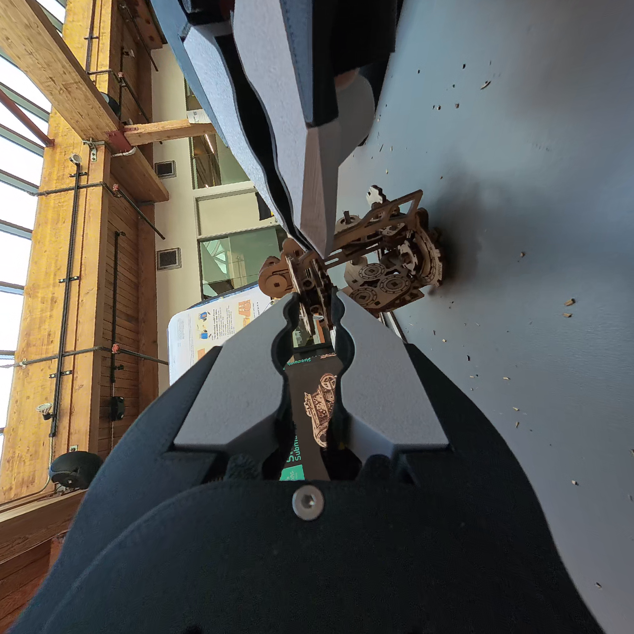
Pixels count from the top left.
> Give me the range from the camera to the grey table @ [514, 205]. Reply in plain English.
The grey table @ [514, 205] sits about 10.9 cm away.
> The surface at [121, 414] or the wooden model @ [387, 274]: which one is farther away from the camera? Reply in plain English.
the surface at [121, 414]
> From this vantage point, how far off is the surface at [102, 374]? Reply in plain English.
About 340.7 cm.
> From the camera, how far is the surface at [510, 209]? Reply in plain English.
11.1 cm from the camera.
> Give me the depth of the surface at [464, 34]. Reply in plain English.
11.7 cm from the camera.
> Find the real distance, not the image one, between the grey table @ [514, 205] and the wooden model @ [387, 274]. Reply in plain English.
7.4 cm
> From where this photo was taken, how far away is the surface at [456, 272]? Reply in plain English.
Roughly 15.5 cm.
